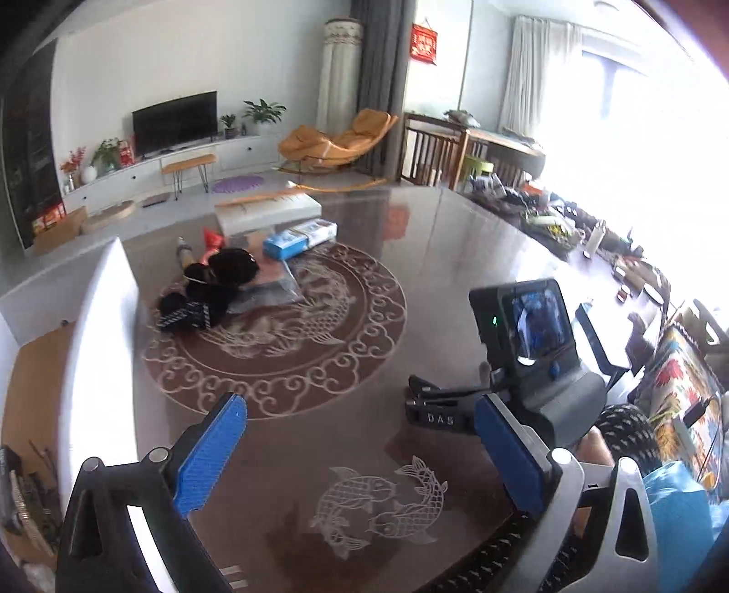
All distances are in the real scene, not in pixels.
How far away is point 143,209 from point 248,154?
115.3 centimetres

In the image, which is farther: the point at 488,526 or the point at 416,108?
the point at 416,108

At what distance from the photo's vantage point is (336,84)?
205.5 centimetres

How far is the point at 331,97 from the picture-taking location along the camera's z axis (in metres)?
2.169

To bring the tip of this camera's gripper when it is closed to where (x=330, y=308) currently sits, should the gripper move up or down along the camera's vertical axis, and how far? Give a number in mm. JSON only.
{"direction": "up", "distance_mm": 45}

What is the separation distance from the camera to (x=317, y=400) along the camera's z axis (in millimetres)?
258

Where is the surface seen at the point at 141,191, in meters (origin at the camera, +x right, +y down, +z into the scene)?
(-2.082, -1.209, 1.925)

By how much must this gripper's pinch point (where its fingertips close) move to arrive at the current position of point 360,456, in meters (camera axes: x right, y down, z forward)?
(0.003, 0.085, 0.091)

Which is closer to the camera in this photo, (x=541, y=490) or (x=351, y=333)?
(x=541, y=490)

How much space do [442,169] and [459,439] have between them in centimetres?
241.0

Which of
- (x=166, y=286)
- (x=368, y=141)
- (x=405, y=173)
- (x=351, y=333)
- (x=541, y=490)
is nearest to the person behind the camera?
(x=541, y=490)

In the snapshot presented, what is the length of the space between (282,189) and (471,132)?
1581mm

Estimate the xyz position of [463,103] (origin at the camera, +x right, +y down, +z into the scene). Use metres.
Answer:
(1.142, -2.288, 2.217)

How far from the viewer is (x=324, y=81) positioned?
2074 millimetres

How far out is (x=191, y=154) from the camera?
2.004 m

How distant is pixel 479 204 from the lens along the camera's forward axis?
906 millimetres

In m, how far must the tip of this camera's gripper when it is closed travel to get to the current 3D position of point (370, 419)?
0.133

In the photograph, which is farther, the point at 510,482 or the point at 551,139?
the point at 551,139

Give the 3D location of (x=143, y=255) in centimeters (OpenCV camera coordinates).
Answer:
(-41.4, -11.8, 42.0)

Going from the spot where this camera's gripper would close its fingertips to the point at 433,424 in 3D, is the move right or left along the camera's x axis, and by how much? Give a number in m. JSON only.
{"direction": "right", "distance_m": 0.059}

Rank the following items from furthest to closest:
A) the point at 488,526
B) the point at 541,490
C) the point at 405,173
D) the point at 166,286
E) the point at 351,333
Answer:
1. the point at 405,173
2. the point at 166,286
3. the point at 351,333
4. the point at 488,526
5. the point at 541,490

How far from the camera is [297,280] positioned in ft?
1.286

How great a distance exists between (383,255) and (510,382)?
0.336 metres

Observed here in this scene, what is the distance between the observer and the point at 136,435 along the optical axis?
0.196 m

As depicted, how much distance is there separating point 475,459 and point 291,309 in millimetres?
269

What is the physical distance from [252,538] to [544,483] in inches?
8.24

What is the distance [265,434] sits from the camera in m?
0.226
